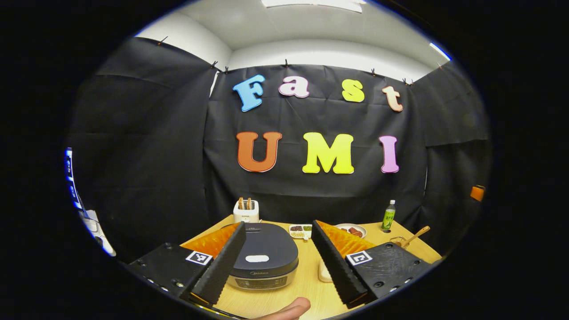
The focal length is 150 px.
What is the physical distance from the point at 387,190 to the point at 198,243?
1.069 m

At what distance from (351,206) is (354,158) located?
35.9 cm

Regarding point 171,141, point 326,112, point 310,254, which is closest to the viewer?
point 310,254

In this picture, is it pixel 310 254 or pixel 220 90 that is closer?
pixel 310 254

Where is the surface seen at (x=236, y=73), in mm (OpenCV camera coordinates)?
(-402, -867, 947)

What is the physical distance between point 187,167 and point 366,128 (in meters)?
1.231

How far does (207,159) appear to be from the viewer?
0.901m

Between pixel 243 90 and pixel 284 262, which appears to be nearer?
pixel 284 262

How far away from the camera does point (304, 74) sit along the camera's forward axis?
90.2 centimetres

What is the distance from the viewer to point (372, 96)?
32.12 inches

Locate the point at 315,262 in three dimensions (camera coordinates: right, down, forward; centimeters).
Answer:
(11.8, 41.8, 38.0)

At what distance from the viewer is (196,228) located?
784 mm

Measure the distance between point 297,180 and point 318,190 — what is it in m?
0.147

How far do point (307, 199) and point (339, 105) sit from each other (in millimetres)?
750

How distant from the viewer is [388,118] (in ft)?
2.562

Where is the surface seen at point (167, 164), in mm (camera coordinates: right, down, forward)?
(-707, 21, 650)

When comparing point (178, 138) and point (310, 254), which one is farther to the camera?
point (178, 138)

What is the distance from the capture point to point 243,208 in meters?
0.651

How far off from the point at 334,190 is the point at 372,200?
303 millimetres

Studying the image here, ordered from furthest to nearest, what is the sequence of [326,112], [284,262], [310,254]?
[326,112] > [310,254] > [284,262]

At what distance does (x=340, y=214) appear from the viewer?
82.7cm

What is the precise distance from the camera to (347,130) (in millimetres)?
844

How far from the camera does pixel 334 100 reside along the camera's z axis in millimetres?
866
